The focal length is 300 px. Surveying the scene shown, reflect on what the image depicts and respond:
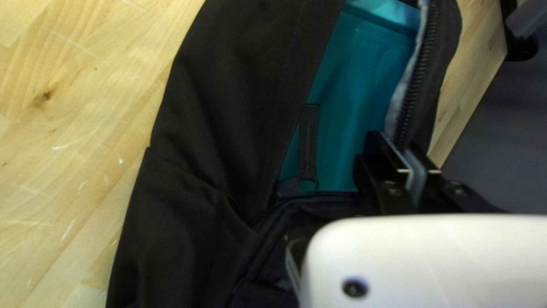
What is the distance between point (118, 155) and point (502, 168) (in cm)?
80.9

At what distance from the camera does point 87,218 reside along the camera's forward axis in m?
0.257

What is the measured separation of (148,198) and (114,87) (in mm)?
94

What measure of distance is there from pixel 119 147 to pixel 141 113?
34 millimetres

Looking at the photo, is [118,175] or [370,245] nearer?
[370,245]

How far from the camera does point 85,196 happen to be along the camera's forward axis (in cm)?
25.2

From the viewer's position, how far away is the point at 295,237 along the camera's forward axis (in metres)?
0.103

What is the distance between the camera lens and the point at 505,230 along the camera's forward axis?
0.076 metres

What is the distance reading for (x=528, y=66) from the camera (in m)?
0.772

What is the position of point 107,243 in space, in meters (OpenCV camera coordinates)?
(-0.147, 0.085, 0.273)

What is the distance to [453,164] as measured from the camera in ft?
2.536

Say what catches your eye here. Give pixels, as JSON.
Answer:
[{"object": "lunch box", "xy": [356, 114]}]

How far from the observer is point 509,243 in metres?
0.073

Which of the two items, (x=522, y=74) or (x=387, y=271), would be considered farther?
(x=522, y=74)

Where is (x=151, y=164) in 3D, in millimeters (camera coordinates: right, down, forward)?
(-97, 12, 246)

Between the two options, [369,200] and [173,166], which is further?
[173,166]

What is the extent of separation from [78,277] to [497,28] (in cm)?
81.9

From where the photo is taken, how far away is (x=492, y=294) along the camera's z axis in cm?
6.2
